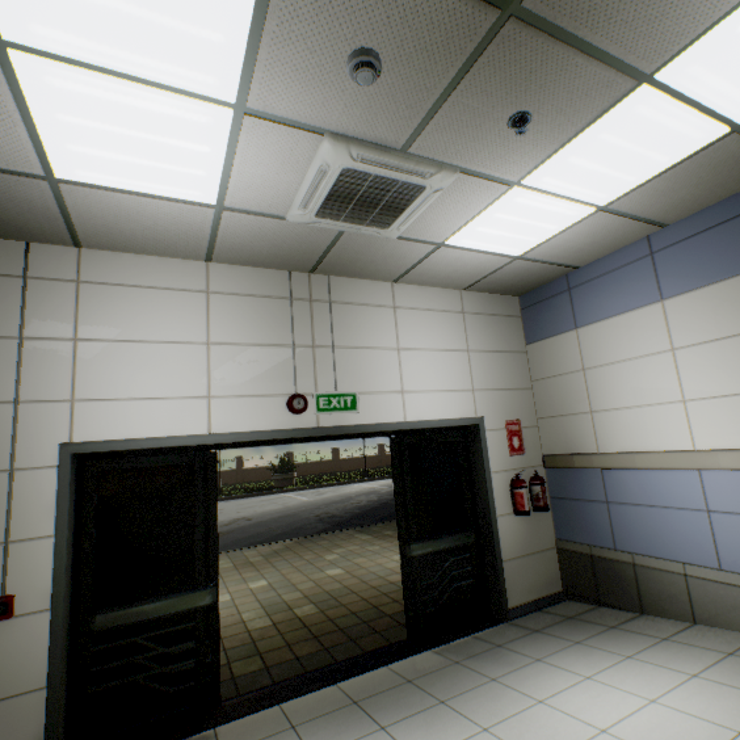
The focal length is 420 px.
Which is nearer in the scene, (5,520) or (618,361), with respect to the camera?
(5,520)

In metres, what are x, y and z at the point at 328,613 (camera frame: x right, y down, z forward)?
(-0.51, 3.08, 5.36)

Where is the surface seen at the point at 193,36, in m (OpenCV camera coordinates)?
(-0.78, -1.48, 1.88)

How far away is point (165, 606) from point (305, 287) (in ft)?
10.2

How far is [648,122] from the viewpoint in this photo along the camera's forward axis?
8.46 feet

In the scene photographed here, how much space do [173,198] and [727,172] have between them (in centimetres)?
421

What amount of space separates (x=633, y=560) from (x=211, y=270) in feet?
17.0

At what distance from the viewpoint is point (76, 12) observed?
1755 mm

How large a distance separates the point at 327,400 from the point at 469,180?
7.88 ft

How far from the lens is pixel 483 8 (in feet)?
5.98

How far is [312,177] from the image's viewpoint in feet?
9.31

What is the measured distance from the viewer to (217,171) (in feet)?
9.09

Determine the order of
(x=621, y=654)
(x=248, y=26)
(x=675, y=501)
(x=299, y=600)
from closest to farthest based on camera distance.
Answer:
(x=248, y=26), (x=621, y=654), (x=675, y=501), (x=299, y=600)

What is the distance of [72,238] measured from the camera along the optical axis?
3.47 metres

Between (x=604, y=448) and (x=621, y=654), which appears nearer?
(x=621, y=654)

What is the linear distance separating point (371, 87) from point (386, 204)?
1.01 metres

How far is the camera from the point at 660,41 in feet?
6.65

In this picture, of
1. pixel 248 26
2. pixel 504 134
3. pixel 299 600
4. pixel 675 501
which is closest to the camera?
pixel 248 26

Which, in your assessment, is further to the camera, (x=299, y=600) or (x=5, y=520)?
(x=299, y=600)

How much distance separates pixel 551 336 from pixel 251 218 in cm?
385

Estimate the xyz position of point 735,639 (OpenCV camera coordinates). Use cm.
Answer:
(300, 221, 335)

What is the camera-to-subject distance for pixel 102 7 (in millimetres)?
1740

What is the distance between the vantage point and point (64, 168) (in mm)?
2656
